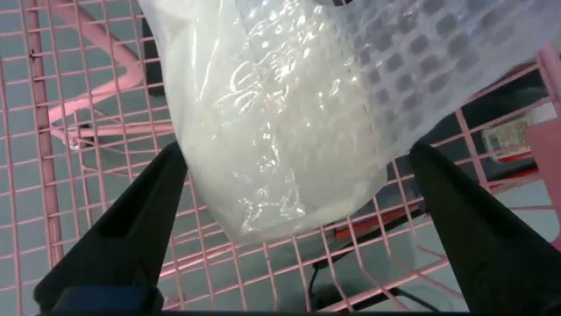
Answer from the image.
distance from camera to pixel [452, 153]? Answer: Approximately 36.2 cm.
